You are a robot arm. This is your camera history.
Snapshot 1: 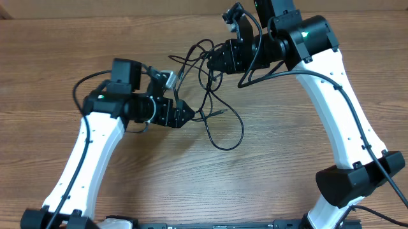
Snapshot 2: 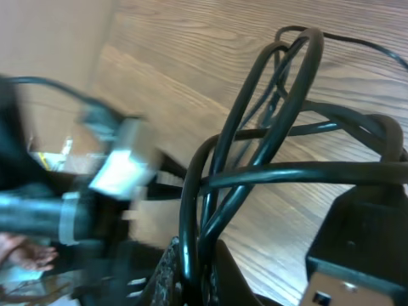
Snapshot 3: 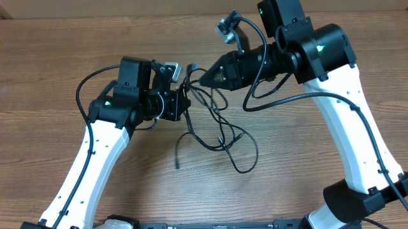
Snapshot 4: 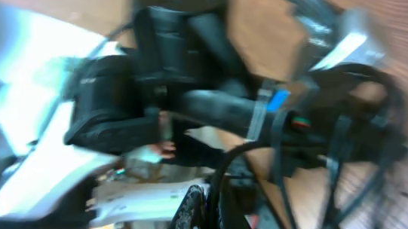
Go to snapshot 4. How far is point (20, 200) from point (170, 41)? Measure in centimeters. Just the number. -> 27.9
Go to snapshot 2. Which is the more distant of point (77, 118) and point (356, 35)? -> point (77, 118)
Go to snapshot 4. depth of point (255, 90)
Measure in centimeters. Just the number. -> 19.2
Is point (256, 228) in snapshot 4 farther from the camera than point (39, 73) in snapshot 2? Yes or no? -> No.
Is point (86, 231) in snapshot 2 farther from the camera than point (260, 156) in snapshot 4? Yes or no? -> No.
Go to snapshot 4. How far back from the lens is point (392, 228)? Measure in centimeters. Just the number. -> 34.8
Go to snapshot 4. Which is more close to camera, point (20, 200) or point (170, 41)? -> point (170, 41)
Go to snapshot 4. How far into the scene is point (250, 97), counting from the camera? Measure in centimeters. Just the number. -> 19.1
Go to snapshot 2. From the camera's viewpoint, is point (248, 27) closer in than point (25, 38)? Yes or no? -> Yes.
